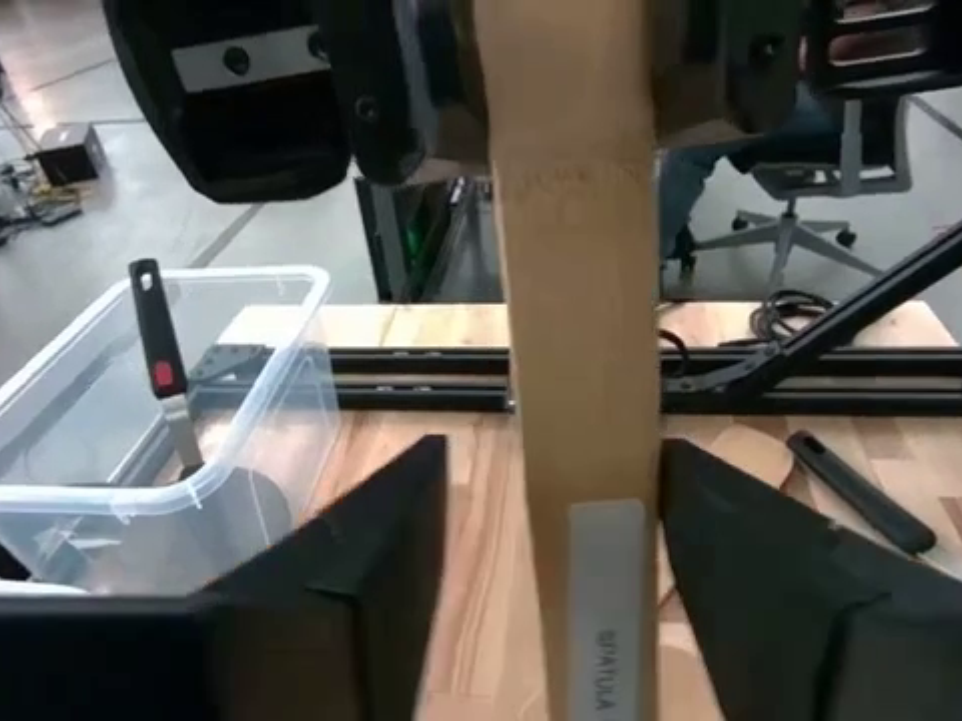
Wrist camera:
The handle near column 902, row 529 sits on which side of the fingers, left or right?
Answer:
right
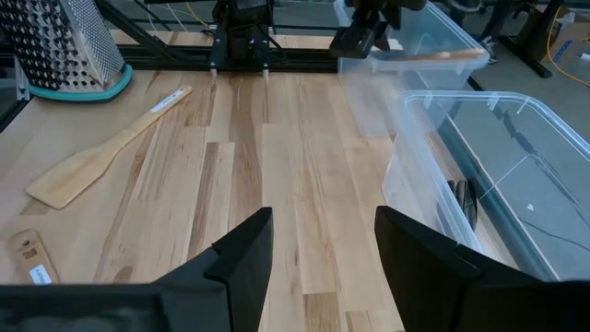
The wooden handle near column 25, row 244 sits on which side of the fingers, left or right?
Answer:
left
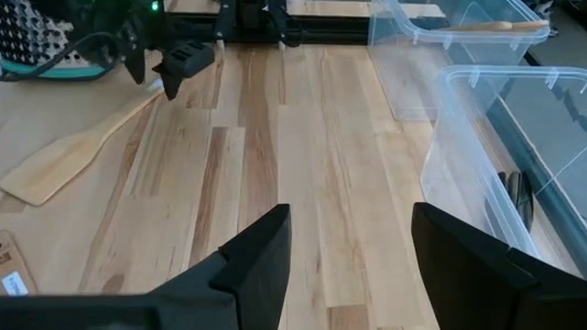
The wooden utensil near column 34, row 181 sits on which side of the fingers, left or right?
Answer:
left
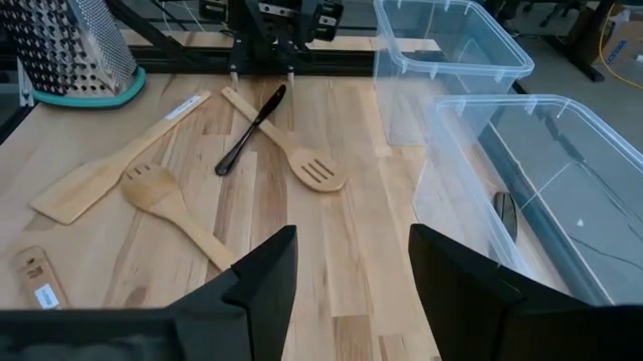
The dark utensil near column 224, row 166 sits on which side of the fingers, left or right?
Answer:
left
